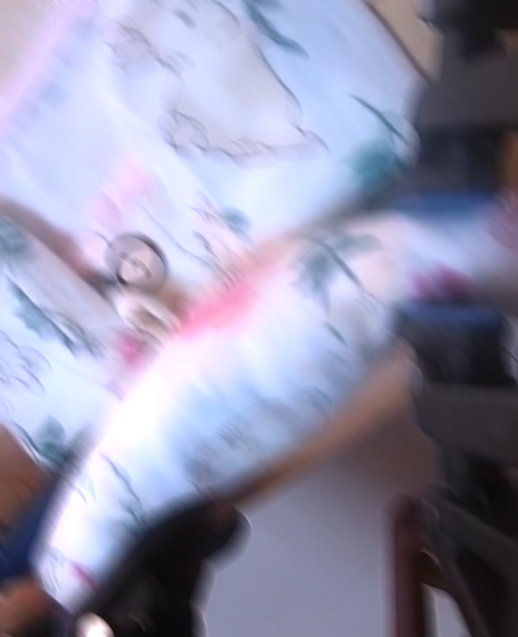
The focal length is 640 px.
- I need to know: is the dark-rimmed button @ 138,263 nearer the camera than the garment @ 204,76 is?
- No
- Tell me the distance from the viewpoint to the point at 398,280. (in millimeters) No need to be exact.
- About 129 mm.
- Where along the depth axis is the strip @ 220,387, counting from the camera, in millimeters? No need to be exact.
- Depth: 156 mm.
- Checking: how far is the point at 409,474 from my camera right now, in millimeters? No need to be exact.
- 841 mm, roughly.
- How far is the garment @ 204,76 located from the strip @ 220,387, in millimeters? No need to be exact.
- Approximately 82 mm.
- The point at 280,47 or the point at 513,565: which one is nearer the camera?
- The point at 513,565 is nearer the lens.
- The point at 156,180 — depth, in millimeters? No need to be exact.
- About 180 mm.
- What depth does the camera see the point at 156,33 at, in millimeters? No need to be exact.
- I'd estimate 159 mm.
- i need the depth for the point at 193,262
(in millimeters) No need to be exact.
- About 193 mm from the camera.
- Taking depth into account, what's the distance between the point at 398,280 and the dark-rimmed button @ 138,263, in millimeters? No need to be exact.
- Somewhere around 93 mm.
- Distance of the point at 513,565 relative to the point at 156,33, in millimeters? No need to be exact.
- Approximately 151 mm.
